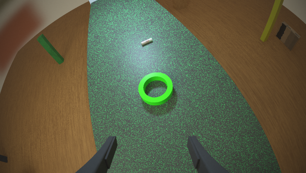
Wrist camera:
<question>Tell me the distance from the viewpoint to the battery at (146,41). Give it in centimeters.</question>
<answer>54.3 cm.</answer>
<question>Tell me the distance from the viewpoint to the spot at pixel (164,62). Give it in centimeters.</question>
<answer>48.1 cm.</answer>
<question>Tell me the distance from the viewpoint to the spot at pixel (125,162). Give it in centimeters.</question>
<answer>32.5 cm.</answer>
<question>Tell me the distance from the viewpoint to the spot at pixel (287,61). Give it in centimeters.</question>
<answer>110.6 cm.</answer>
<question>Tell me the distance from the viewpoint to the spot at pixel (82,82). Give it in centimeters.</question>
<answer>146.2 cm.</answer>
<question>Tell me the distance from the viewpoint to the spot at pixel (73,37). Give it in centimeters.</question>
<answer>214.6 cm.</answer>
